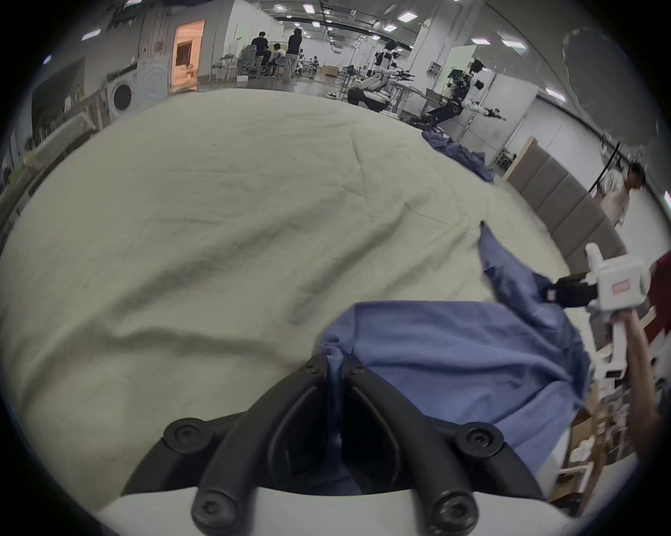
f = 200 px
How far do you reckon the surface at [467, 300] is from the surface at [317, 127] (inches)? Close to 15.7in.
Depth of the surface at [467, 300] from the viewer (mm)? Depth: 175mm.
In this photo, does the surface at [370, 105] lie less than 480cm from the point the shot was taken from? yes
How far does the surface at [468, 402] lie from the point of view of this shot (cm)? I'd estimate 11.2cm.
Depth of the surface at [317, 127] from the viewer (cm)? Approximately 34.4cm.
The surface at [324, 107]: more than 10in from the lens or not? yes
